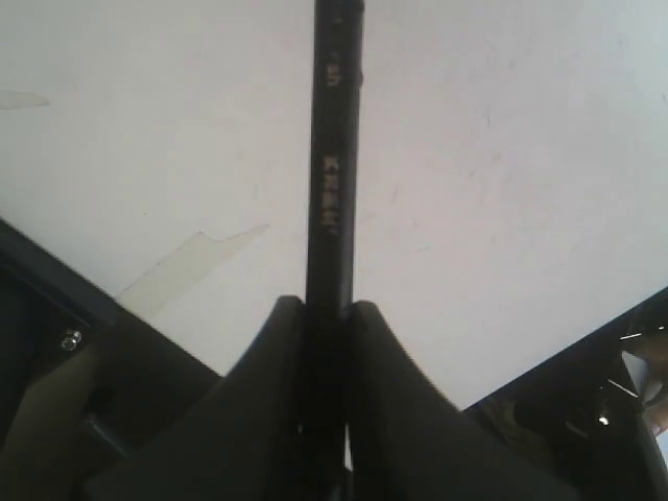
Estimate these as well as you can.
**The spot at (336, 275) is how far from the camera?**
10.1 cm

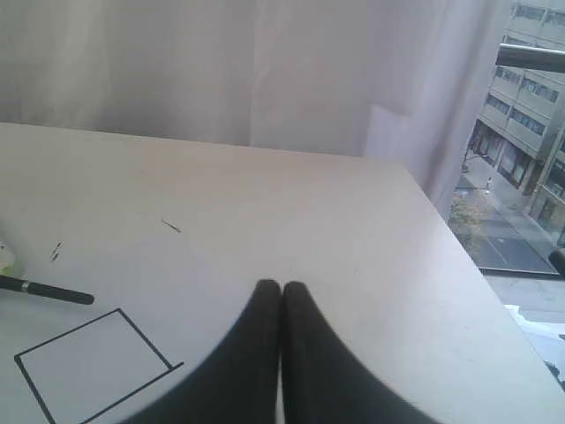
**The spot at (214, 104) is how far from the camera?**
70.8 cm

